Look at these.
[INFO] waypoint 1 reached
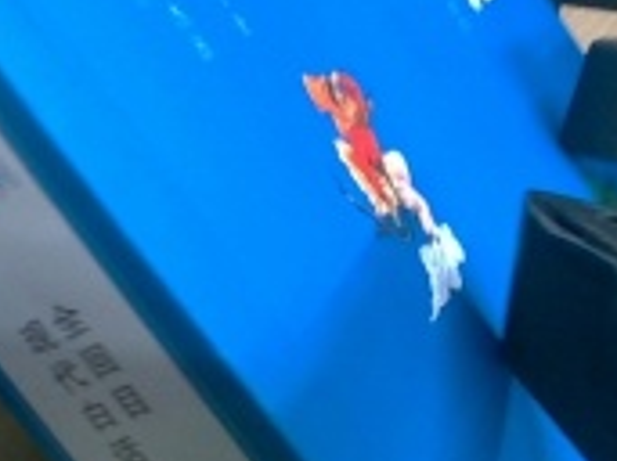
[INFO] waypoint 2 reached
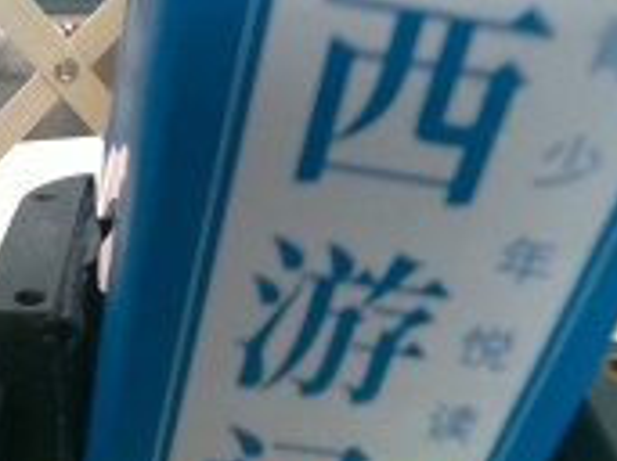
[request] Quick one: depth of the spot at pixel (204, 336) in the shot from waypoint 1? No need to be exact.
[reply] Around 7 cm.
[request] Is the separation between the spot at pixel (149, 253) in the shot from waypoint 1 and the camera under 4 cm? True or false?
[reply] False.
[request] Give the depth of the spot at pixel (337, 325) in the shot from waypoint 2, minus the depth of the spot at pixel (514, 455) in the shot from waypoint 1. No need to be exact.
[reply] -4 cm.
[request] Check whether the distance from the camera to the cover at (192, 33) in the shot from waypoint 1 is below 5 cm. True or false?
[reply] False.
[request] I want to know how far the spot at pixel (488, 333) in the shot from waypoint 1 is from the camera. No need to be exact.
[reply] Around 10 cm.
